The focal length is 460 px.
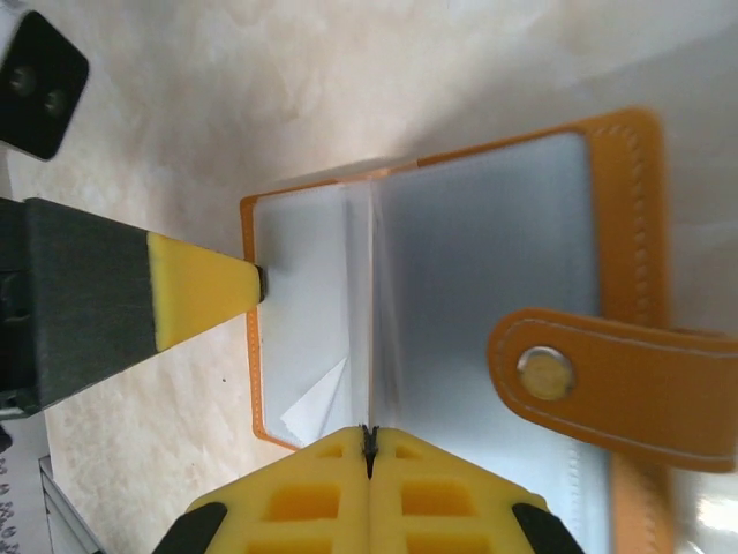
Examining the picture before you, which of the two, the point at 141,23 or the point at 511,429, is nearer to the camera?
the point at 511,429

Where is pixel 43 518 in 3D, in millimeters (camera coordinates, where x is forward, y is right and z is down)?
(600, -436, 316)

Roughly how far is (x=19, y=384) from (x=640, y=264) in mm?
166

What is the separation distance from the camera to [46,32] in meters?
0.149

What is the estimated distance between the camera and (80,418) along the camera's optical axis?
428mm

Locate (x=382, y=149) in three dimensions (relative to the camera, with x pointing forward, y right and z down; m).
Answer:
(0.143, 0.004, -0.042)

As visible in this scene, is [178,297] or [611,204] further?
[178,297]

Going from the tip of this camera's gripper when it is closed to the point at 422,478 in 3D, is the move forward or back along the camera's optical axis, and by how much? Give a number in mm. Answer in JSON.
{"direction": "back", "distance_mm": 23}

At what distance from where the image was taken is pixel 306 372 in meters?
0.167

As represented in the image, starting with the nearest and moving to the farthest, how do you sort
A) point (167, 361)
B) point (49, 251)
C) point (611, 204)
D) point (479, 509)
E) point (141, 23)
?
point (479, 509)
point (611, 204)
point (49, 251)
point (141, 23)
point (167, 361)

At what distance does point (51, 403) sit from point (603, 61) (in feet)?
0.539

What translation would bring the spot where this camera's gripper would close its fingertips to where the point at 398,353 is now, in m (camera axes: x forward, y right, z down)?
(0.039, 0.008, -0.015)

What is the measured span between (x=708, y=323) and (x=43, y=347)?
0.163 metres

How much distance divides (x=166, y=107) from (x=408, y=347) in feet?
0.621

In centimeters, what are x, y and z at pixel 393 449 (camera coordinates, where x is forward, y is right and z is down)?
(8.1, 0.4, 3.0)

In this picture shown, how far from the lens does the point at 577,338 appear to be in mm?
81

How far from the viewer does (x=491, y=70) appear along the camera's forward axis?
0.379ft

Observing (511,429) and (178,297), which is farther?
(178,297)

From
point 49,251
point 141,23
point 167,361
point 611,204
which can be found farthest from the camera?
point 167,361

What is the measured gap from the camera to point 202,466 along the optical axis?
0.860ft

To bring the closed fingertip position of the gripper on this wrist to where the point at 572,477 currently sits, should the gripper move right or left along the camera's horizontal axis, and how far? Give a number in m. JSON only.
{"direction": "right", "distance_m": 0.044}

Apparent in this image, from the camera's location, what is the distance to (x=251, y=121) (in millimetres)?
185

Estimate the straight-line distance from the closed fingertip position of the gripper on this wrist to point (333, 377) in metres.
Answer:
0.064

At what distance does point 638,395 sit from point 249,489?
6.5cm

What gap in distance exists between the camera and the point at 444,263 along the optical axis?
0.117 meters

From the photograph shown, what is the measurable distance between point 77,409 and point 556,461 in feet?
1.534

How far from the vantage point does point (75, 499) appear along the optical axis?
1.589 feet
